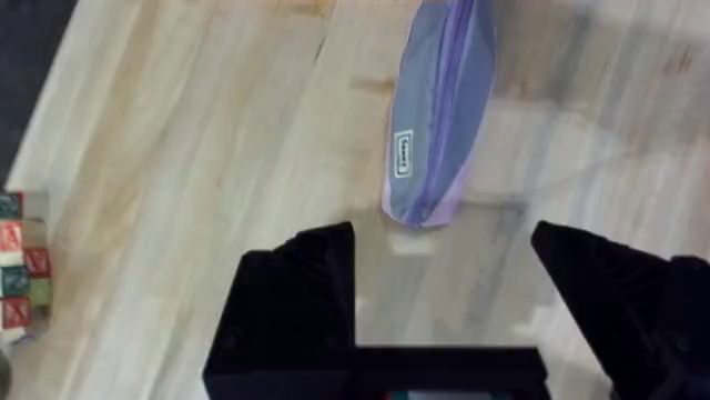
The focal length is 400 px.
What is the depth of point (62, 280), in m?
0.463
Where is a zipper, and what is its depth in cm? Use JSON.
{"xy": [457, 18], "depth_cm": 31.6}
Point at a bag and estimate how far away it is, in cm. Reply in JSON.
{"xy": [447, 68], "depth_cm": 31.0}
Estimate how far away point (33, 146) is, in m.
0.486
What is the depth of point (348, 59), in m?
0.424
